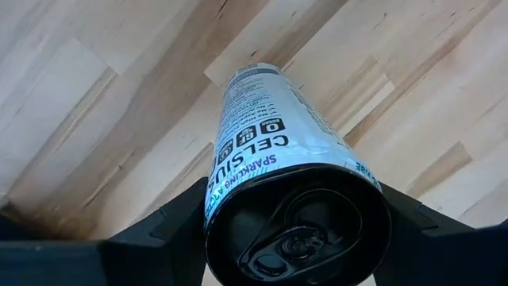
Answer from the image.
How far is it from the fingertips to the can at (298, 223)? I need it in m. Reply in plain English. The can at (298, 223) sits 0.036 m from the gripper's fingertips.
